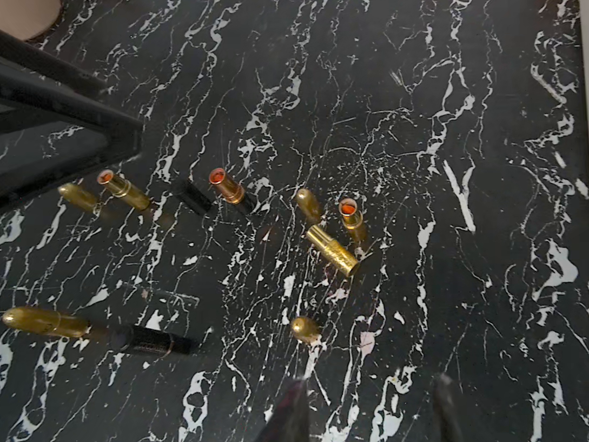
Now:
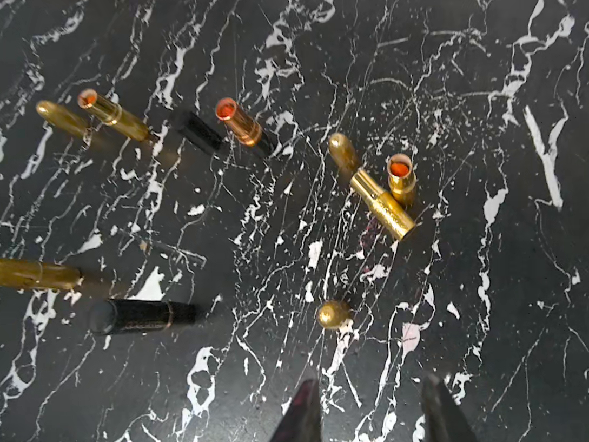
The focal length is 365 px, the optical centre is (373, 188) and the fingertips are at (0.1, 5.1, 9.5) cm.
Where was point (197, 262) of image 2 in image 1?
[191, 303]
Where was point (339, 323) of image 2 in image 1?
[311, 335]
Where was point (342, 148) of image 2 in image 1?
[307, 200]
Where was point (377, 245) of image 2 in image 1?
[338, 274]
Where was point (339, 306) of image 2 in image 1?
[310, 321]
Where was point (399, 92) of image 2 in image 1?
[350, 157]
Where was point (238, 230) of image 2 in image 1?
[225, 273]
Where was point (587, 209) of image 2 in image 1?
[493, 230]
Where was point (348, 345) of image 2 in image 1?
[318, 356]
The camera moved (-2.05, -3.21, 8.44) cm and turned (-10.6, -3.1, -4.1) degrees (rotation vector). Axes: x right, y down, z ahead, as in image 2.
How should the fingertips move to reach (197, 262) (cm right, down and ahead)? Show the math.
Match in image 1: (191, 303)
Lens distortion: small, but non-square pixels can throw off triangulation
Depth: about 29.8 cm
Right of the camera: about -14.4 cm
Down from the camera: about 5.6 cm
Offset = (right, down, depth) - fingertips = (-14.4, 5.6, 29.8) - (0.1, 5.1, 9.5) = (-14.5, 0.5, 20.3) cm
Would closing now pinch that exact spot? no
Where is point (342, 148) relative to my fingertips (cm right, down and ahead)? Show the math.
Match in image 1: (307, 200)
Lens distortion: small, but non-square pixels can throw off triangulation
Depth: about 27.4 cm
Right of the camera: about -2.3 cm
Down from the camera: about -2.8 cm
Offset = (right, down, depth) - fingertips = (-2.3, -2.8, 27.4) - (0.1, 5.1, 9.5) = (-2.4, -7.9, 17.9) cm
Would closing now pinch that exact spot? no
